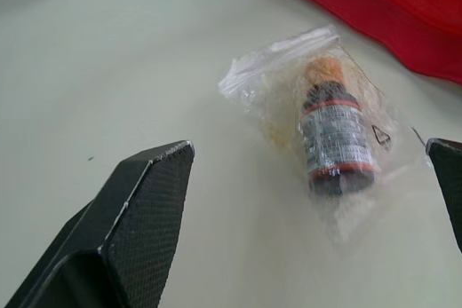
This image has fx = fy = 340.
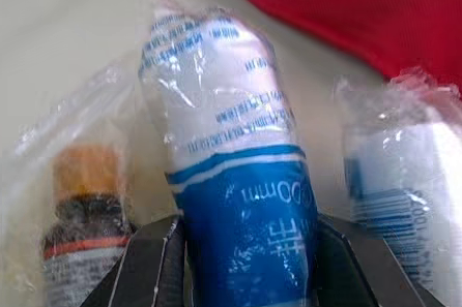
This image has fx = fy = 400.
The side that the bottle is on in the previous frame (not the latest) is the right.
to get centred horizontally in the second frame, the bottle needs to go right.
